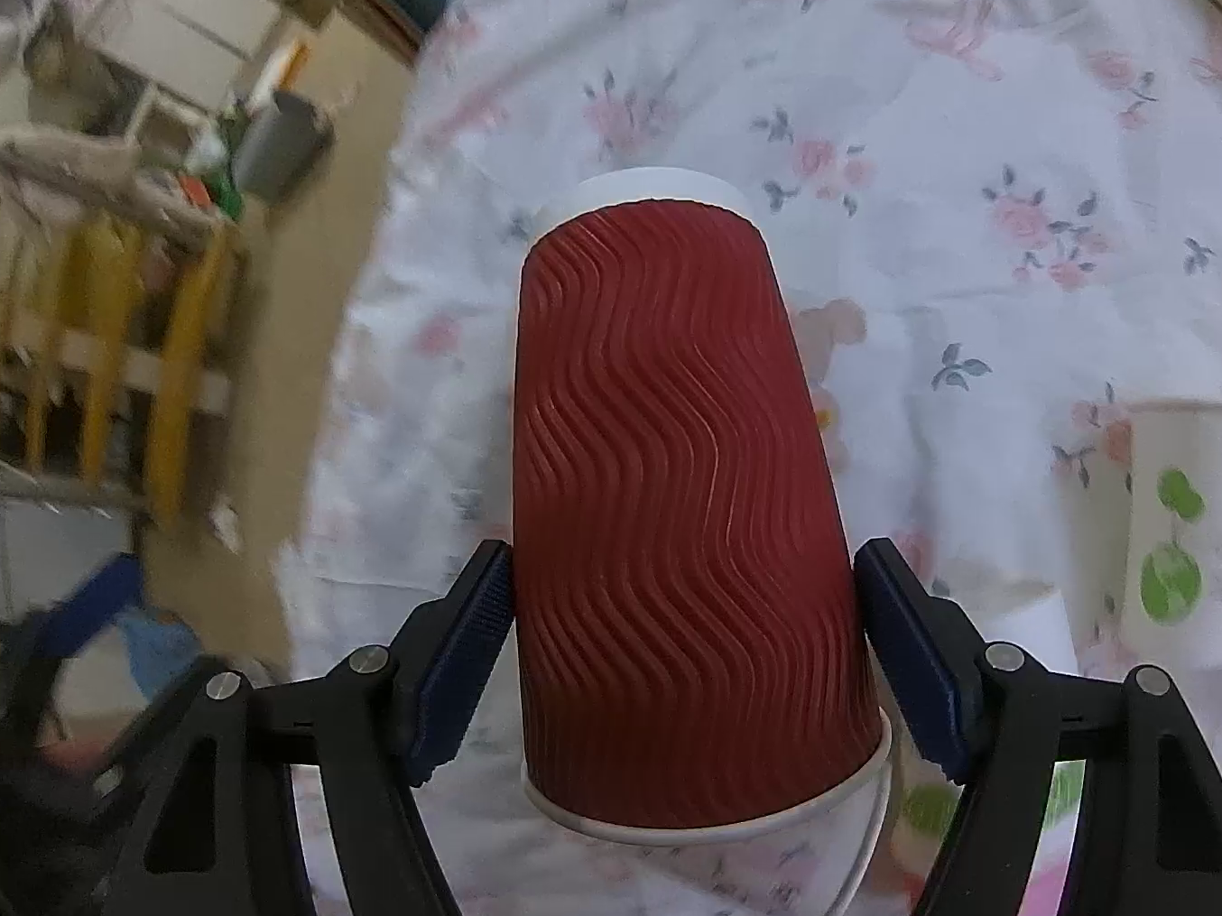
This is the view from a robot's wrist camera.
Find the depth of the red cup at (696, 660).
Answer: 78 millimetres
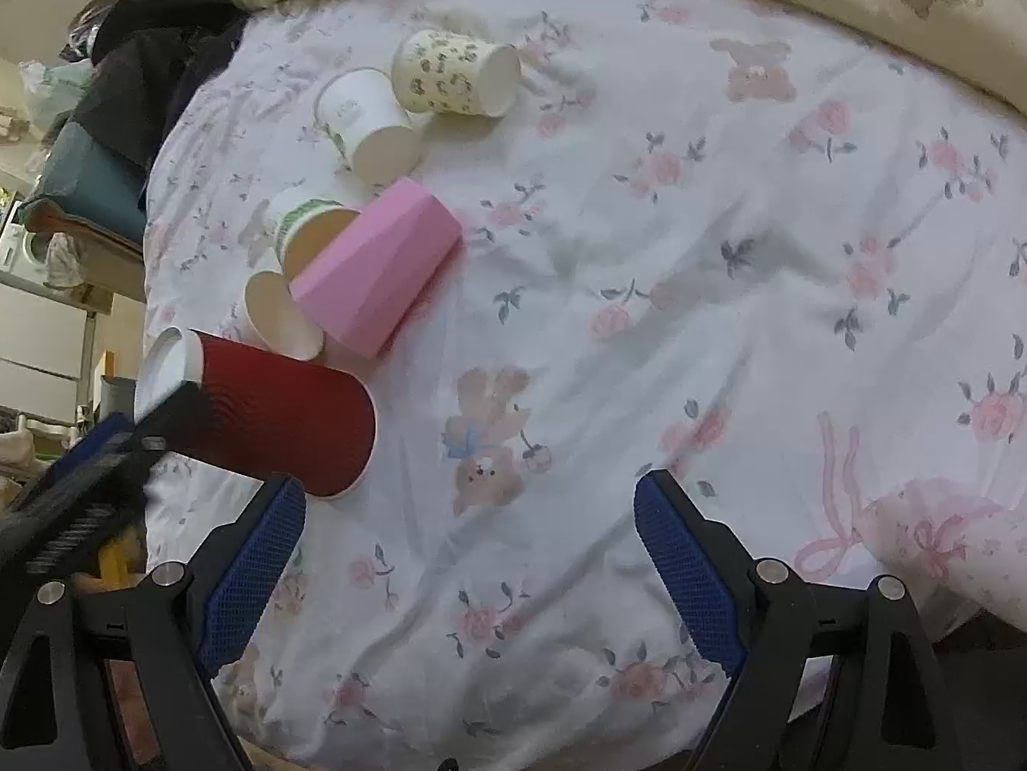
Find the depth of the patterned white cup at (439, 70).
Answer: 268 millimetres
